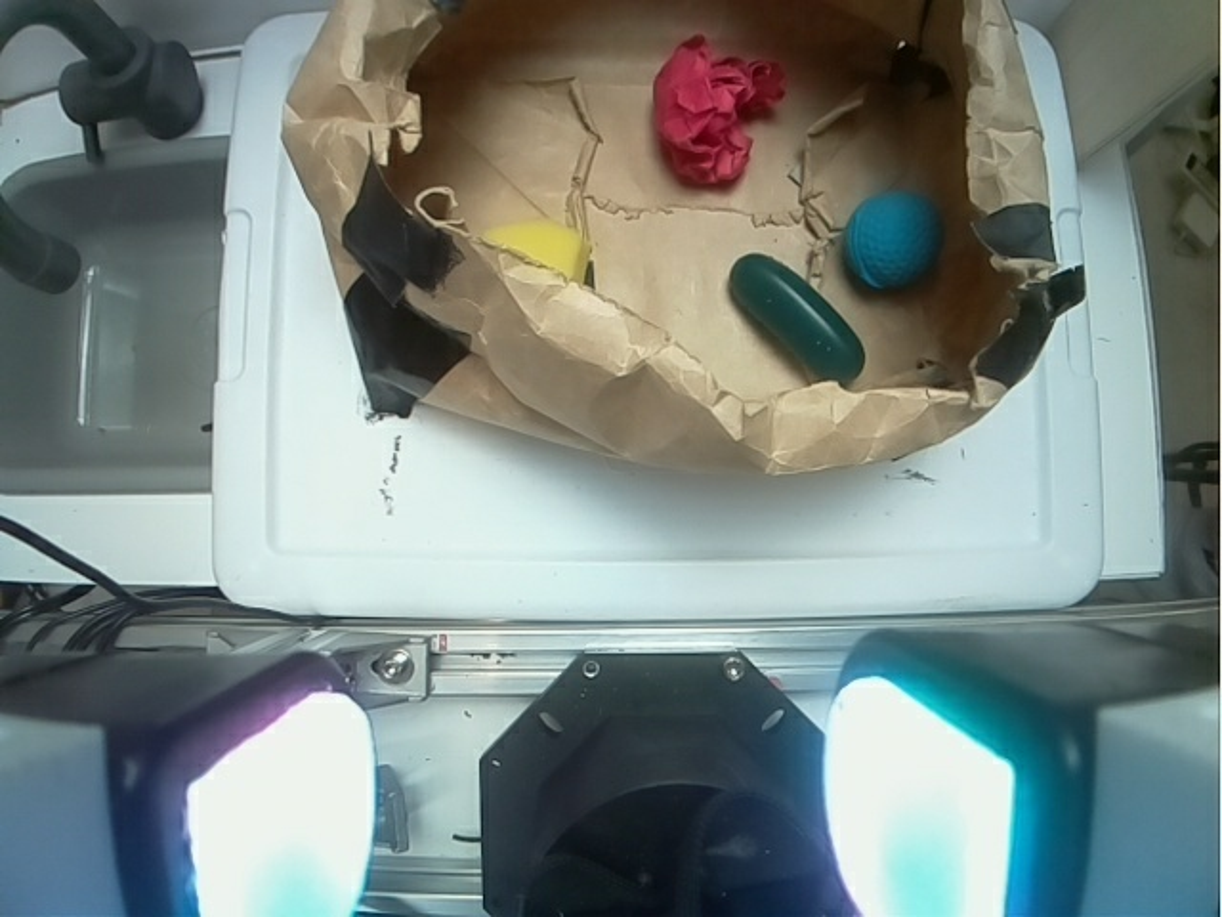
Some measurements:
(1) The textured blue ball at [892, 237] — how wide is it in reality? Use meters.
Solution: about 0.039 m
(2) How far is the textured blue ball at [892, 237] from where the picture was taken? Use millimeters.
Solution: about 257 mm
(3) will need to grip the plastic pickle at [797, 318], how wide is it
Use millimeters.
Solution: about 26 mm
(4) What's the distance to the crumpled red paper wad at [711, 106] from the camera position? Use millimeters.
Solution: about 251 mm
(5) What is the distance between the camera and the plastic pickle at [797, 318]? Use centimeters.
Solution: about 26.5 cm
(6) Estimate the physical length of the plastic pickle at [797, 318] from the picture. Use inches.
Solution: about 2.8 in
